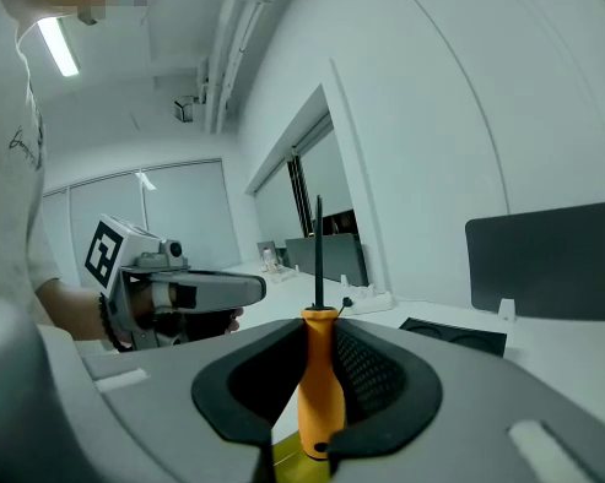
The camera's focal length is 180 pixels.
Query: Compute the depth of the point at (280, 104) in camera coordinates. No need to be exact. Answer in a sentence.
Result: The range from the camera to the point at (280, 104) is 122 cm.
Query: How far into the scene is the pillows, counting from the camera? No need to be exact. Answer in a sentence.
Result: This photo doesn't show any pillows.
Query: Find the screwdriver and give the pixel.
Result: (320, 391)
